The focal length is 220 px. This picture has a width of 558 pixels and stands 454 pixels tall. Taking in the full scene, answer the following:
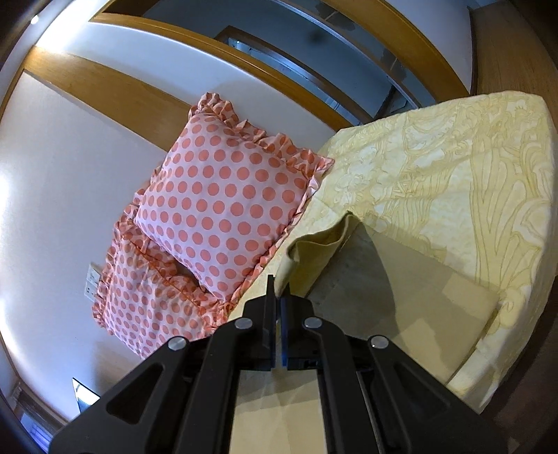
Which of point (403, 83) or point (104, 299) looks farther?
point (403, 83)

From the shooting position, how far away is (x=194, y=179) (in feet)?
1.503

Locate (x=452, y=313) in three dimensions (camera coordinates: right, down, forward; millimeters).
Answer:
(105, 51, 90)

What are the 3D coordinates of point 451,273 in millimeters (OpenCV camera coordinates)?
(114, 30, 104)

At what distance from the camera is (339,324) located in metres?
0.176

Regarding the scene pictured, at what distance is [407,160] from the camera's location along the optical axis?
207mm

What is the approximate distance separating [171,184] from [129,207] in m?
0.247

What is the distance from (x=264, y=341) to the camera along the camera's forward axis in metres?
0.073

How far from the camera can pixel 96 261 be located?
0.587 m

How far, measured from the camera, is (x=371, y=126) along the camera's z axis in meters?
0.330

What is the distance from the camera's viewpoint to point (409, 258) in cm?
14.7

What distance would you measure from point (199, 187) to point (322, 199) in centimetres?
27.3

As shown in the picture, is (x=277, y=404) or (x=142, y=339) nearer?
(x=277, y=404)

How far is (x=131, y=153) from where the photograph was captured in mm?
546

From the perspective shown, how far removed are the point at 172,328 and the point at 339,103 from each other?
245.8cm

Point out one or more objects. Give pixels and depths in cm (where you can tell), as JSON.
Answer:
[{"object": "pants", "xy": [314, 251]}, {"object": "pale yellow patterned cover", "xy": [453, 168], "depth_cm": 13.8}]

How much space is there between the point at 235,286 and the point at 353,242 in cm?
35.4

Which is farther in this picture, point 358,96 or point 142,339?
point 358,96
